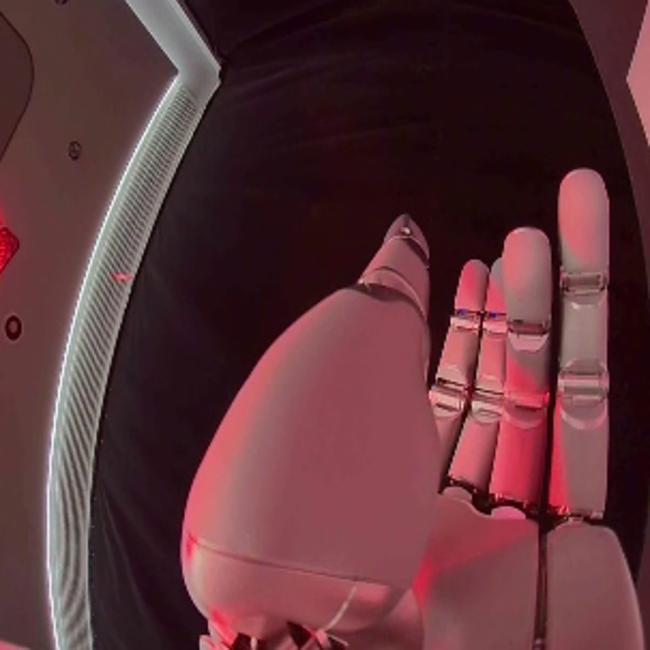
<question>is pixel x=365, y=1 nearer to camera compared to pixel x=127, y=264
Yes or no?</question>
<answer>Yes</answer>
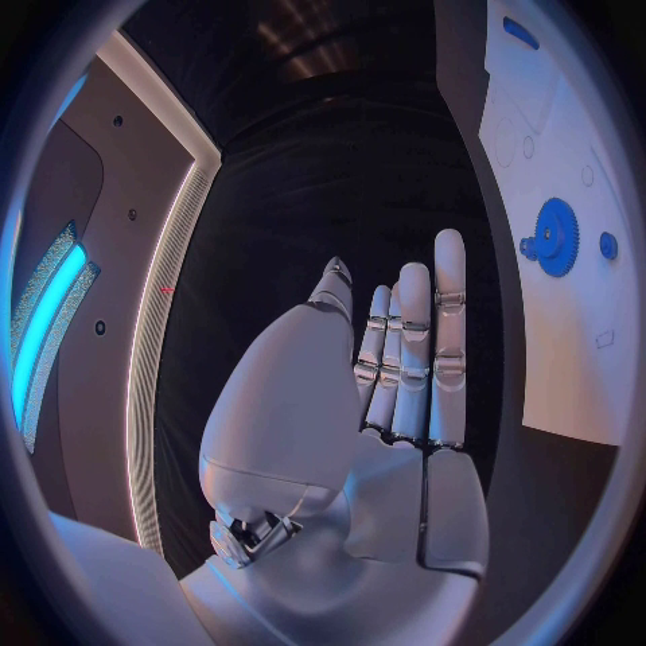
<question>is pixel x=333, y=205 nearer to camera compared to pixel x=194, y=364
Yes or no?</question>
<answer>Yes</answer>
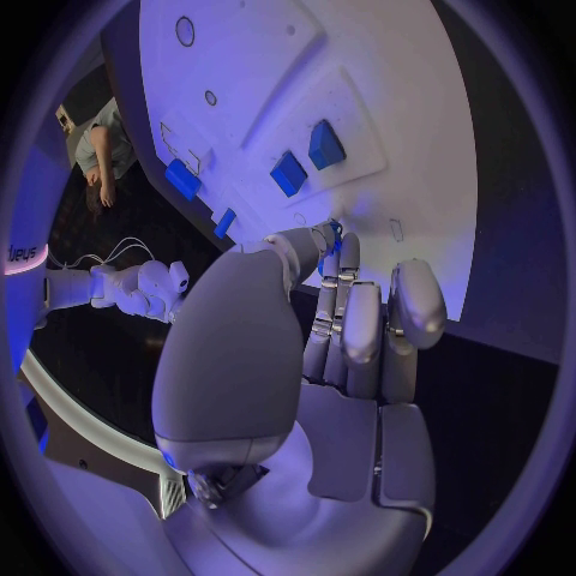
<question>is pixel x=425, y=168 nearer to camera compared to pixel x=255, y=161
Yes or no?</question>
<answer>Yes</answer>
